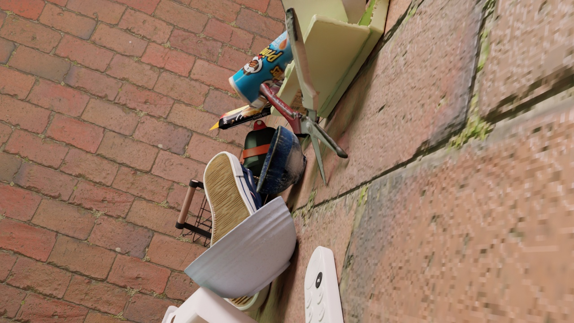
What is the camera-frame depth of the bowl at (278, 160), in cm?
66.0
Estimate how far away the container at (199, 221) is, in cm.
94.7
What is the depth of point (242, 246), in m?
0.474
